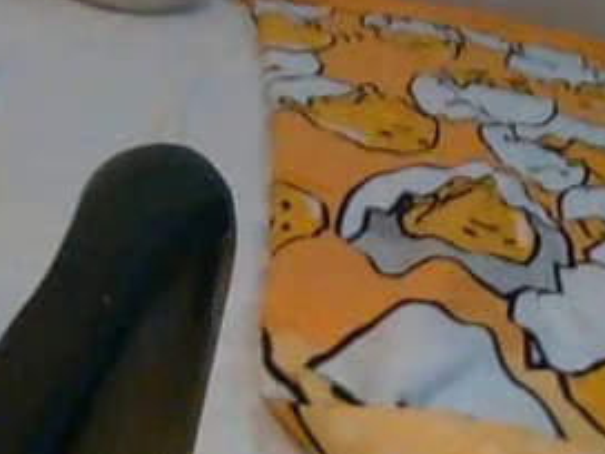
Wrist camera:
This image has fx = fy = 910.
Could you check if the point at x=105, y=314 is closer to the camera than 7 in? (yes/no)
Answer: yes
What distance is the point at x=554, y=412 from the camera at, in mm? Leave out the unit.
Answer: 463
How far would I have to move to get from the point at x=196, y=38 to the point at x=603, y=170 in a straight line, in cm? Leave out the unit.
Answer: 45.2
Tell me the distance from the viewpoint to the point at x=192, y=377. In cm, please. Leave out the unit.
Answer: 9.3
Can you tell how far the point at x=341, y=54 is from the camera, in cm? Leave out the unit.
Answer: 100.4
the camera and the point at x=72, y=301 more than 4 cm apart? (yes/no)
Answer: yes
